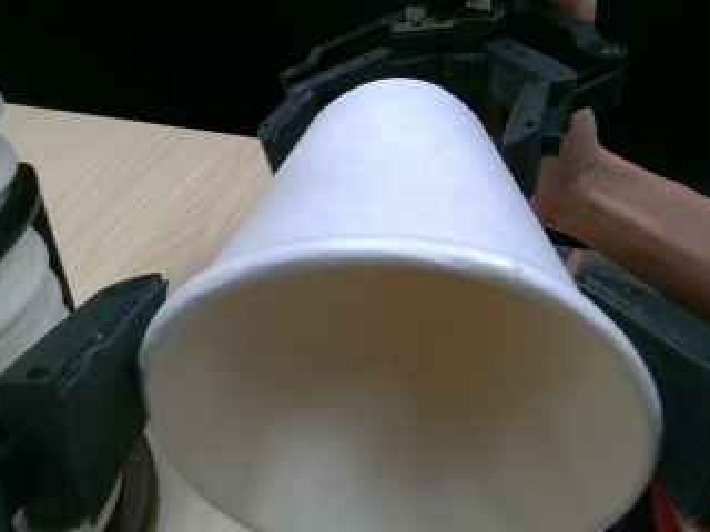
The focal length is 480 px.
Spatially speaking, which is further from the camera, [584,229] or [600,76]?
[584,229]

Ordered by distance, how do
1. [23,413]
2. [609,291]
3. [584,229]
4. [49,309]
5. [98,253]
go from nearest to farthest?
[23,413] → [609,291] → [49,309] → [584,229] → [98,253]

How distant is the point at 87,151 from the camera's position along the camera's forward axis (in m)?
0.443

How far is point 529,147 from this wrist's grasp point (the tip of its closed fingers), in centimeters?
6.8

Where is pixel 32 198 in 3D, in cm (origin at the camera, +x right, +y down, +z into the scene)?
(-7.7, -1.6, 10.9)

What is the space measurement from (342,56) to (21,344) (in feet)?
0.582

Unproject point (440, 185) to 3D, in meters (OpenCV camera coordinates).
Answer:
(0.012, -0.012, 0.071)

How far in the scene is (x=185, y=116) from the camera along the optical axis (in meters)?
0.992

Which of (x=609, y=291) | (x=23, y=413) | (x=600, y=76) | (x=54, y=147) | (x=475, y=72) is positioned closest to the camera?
(x=23, y=413)

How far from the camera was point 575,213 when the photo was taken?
0.909 ft

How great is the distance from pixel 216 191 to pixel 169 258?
10.7 cm

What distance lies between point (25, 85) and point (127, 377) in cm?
127.1

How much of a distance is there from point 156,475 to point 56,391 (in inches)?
6.16

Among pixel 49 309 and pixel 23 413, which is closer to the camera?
pixel 23 413

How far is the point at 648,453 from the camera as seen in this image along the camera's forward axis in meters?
0.070

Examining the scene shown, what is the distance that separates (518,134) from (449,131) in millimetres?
51

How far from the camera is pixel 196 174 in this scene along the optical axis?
42.7cm

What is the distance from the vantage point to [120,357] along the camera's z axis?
2.76 inches

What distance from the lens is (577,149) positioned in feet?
0.830

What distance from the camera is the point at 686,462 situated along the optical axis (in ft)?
0.221

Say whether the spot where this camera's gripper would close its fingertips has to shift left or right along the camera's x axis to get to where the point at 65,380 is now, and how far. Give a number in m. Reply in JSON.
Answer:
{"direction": "left", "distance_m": 0.038}

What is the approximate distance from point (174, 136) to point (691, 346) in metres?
0.517

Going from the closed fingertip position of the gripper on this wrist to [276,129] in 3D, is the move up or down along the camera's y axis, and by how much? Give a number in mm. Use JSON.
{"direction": "up", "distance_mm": 59}

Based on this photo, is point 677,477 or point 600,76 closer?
point 677,477

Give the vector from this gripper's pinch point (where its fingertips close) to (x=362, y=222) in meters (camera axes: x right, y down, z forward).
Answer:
(0.000, -0.013, -0.056)

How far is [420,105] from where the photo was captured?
0.371 ft

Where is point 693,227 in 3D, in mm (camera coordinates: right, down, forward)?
(183, -21, 274)
